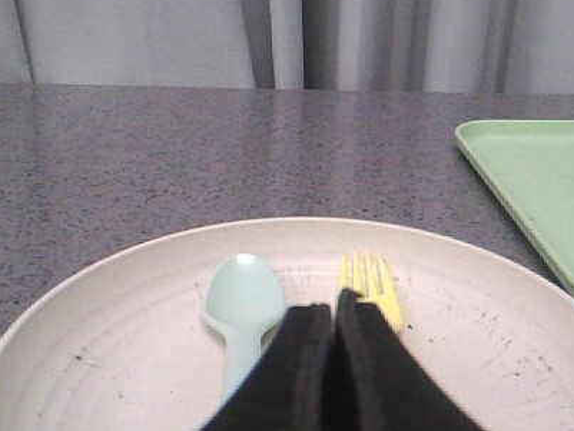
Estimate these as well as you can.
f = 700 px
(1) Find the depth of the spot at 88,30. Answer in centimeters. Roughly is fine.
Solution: 62
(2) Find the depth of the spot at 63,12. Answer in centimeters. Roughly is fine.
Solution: 62
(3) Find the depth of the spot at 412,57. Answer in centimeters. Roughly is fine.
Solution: 66
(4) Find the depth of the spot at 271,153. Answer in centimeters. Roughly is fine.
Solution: 48
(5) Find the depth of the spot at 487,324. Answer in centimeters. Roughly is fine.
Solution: 27
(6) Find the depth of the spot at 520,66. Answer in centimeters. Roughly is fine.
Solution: 66
